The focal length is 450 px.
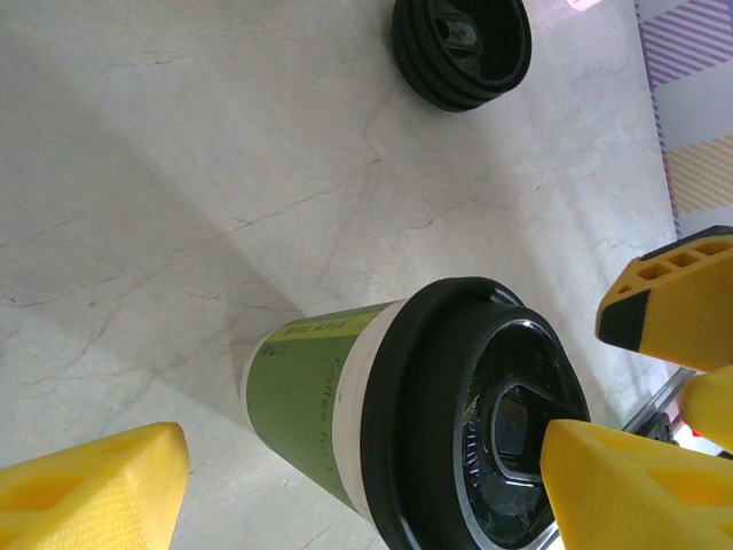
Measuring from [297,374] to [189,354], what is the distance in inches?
2.67

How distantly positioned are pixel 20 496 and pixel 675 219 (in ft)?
2.466

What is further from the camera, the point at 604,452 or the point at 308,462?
the point at 308,462

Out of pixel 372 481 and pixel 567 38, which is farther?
pixel 567 38

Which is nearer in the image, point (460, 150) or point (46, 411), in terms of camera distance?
point (46, 411)

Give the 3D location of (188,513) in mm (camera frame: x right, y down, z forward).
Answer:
(-73, 101, 190)

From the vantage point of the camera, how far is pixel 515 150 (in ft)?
1.193

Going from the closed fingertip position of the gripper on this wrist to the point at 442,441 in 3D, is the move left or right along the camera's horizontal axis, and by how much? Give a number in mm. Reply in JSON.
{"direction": "right", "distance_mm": 19}

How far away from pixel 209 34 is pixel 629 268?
0.217 meters

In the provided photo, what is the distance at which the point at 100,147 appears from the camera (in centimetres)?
18.1

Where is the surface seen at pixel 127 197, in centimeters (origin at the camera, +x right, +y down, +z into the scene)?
(-9.7, -3.3, 18.6)

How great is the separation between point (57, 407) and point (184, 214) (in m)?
0.090

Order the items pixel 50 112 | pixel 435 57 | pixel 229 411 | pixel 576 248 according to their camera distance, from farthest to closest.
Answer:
1. pixel 576 248
2. pixel 435 57
3. pixel 229 411
4. pixel 50 112

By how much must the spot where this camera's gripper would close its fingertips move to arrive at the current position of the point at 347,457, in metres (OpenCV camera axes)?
(-0.004, 0.014, 0.029)

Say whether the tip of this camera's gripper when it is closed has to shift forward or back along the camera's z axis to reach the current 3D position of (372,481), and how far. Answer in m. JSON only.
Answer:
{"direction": "forward", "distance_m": 0.023}

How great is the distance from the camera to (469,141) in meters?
0.328

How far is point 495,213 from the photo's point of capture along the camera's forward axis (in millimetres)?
339

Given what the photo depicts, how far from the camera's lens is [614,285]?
179 mm

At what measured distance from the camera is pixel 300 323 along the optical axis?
195mm

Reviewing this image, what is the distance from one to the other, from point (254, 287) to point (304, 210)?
5.0cm

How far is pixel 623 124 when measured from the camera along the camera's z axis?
50.0cm

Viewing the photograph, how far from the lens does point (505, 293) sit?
0.477 feet

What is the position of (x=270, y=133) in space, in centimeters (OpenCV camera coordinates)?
(-4.5, -7.3, 22.9)

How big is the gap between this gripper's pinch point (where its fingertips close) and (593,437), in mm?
44

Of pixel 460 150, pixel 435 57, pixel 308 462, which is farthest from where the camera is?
pixel 460 150

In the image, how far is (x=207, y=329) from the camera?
20.2cm

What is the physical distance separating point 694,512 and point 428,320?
0.073 m
